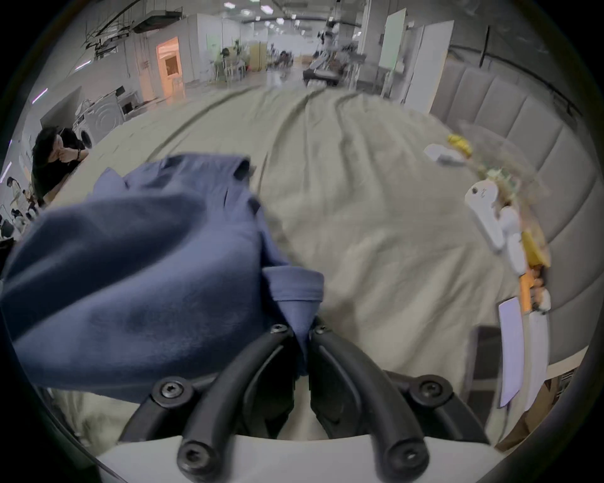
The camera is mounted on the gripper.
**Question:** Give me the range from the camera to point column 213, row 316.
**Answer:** approx. 4.2 inches

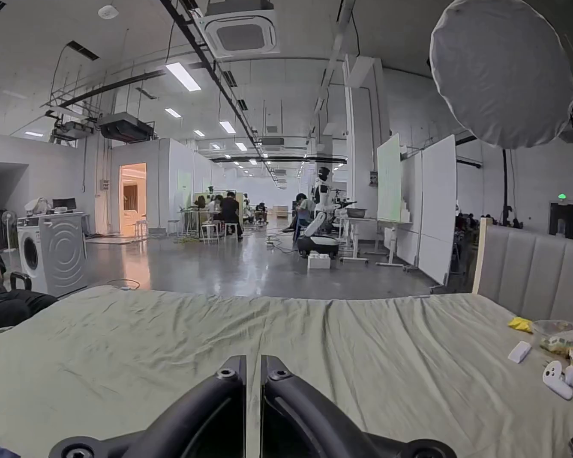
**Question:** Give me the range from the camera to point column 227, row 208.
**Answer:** approx. 224.9 inches

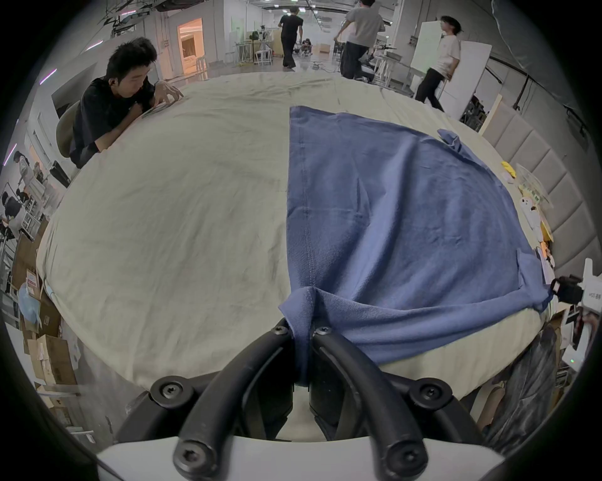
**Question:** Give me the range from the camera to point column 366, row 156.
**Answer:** approx. 10.0 inches

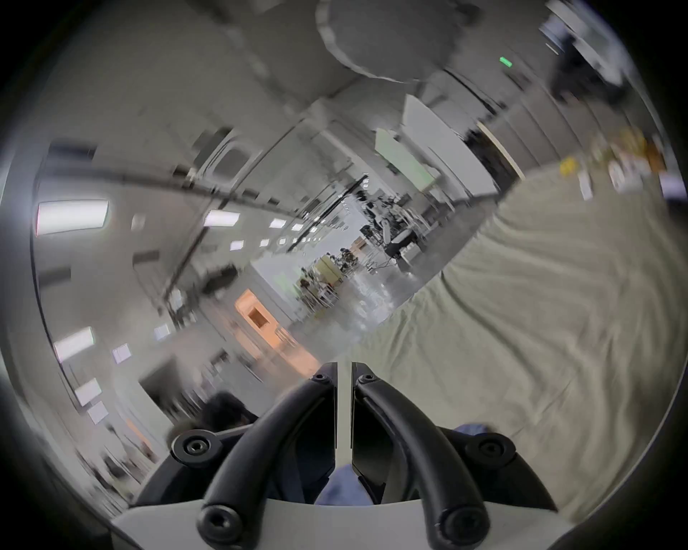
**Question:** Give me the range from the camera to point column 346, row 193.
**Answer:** approx. 278.7 inches

